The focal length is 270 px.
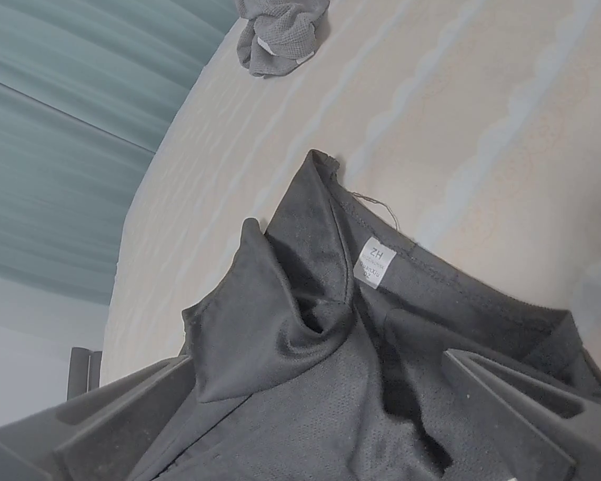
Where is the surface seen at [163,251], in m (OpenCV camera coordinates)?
(-0.250, 0.023, 0.471)

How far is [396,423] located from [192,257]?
1.043 ft

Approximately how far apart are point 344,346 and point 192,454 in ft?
0.693

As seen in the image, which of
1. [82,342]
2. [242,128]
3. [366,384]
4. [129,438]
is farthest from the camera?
[82,342]

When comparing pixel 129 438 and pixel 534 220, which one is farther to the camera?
pixel 534 220

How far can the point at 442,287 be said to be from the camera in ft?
0.382

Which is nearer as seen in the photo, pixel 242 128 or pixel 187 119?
pixel 242 128

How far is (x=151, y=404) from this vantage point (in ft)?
0.219

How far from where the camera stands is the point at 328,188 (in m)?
0.175

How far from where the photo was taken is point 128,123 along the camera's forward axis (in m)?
1.289

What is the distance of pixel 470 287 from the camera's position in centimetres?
10.7

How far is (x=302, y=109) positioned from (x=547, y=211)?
228mm

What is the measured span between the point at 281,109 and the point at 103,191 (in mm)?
1738

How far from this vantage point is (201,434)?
209mm

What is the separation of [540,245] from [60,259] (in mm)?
2562

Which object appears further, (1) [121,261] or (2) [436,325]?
(1) [121,261]

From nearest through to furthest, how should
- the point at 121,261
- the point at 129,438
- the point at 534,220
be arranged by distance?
the point at 129,438, the point at 534,220, the point at 121,261

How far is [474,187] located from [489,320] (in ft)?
0.204

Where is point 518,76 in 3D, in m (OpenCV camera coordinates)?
(0.116, -0.086, 0.104)

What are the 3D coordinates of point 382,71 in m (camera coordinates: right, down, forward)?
(0.063, -0.131, 0.184)

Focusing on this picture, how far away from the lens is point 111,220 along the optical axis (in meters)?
1.656

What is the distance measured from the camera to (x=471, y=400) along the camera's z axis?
0.224 ft

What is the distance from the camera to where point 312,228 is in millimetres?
176
